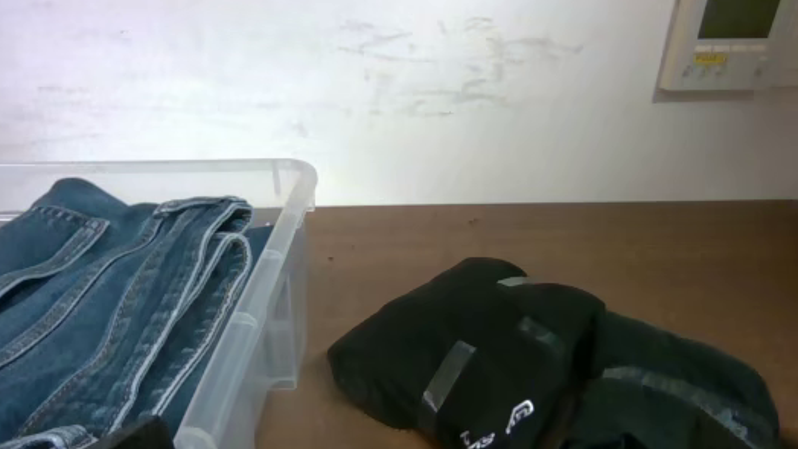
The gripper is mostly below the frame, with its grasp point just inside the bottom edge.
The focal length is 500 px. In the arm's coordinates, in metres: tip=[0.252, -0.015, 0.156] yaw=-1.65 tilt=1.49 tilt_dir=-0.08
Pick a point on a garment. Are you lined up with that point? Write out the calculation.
Garment: at (75, 318)
Spot straight below the gripper: below the picture
Offset right in the picture ≈ -0.168 m
Offset up in the picture ≈ 0.134 m
Picture right, in the arm's axes = (cos(yaw), sin(yaw)) = (cos(-1.65), sin(-1.65)) = (-0.079, -0.997)
Picture up, in the arm's axes = (-sin(yaw), cos(yaw)) = (0.997, -0.079)
Move = offset right × picture right + offset up × picture up = -0.168 × (-0.079, -0.997) + 0.134 × (0.997, -0.079) = (0.147, 0.157) m
Target = tip + move = (0.252, -0.015) + (0.147, 0.157) = (0.399, 0.142) m
Distance to move = √(0.147² + 0.157²) = 0.215 m
Lined up (within 0.02 m)? 0.215 ≥ 0.02, so no
